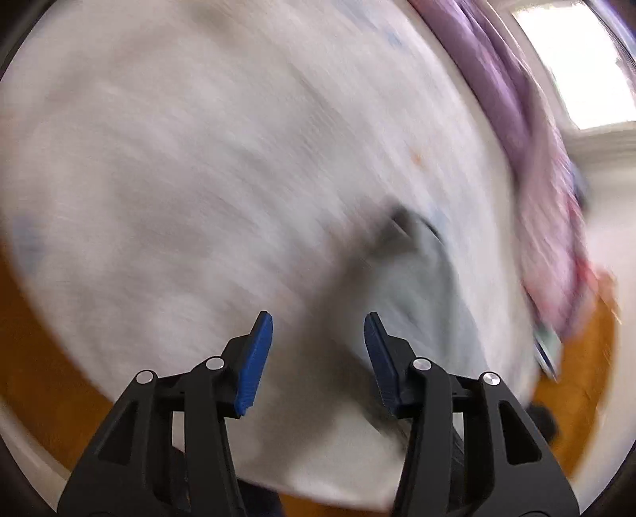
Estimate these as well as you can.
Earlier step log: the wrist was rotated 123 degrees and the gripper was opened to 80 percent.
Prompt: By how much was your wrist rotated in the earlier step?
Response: 123 degrees

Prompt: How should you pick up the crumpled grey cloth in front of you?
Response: Pinch a raised fold and lift gently

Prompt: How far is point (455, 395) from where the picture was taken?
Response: 57mm

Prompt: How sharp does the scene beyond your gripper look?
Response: The scene beyond the gripper is blurry, while the gripper itself looks fairly sharp.

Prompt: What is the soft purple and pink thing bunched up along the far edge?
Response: A rumpled quilt or blanket

